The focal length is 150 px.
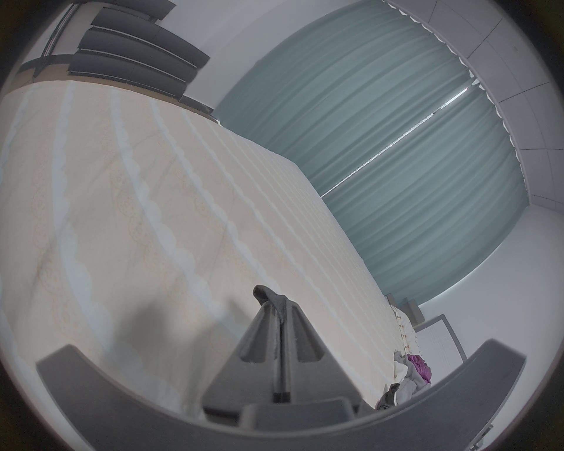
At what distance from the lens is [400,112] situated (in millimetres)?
925

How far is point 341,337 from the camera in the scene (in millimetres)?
229

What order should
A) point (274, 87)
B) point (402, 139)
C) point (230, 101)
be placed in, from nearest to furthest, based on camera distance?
point (402, 139), point (274, 87), point (230, 101)

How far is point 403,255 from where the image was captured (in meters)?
1.224

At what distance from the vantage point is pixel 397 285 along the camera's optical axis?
1.307 m

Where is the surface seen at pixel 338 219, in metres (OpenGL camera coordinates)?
(0.532, 0.054, -1.378)

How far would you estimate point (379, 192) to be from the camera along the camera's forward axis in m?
1.188

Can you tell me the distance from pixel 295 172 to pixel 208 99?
5.054 feet

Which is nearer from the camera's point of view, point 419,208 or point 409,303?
point 419,208

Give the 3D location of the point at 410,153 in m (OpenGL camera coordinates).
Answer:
(1.127, 0.629, -0.999)

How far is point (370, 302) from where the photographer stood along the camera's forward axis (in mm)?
552

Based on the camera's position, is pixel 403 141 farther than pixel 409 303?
No

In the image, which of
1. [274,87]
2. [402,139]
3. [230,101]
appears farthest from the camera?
[230,101]

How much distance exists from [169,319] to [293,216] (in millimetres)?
336

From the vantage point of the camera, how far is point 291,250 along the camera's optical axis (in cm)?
27.4

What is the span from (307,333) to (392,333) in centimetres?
95.9

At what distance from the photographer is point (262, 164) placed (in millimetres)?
445

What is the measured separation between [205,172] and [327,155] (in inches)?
51.50

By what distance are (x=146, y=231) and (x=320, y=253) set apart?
36.0 centimetres

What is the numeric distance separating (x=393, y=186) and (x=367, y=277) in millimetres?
858

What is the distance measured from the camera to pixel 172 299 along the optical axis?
89mm

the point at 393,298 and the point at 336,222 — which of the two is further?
the point at 393,298

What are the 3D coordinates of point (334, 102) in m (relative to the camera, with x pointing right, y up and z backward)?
(0.480, 1.128, -1.111)
